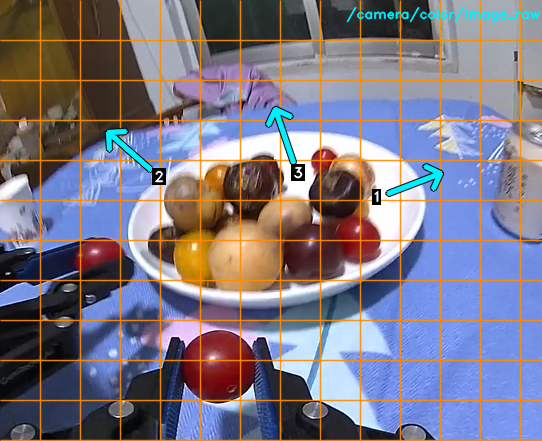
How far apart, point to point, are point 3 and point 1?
0.327m
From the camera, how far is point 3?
0.568m
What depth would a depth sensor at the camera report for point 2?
1.144m
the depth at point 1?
0.335m
